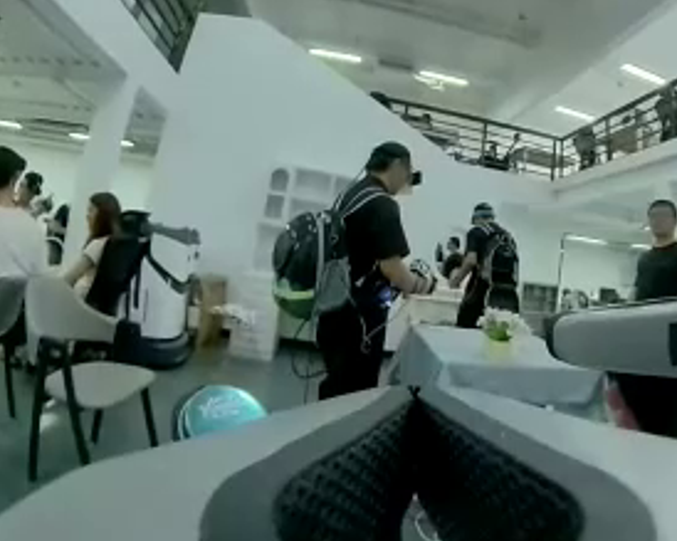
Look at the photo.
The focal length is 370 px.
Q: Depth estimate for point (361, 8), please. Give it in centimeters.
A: Point (361, 8) is at a depth of 647.3 centimeters.
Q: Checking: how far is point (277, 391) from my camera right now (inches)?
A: Seen from the camera, point (277, 391) lies at a depth of 122.8 inches.
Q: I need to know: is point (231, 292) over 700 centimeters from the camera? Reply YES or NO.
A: NO
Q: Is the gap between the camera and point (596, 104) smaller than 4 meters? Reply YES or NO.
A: NO
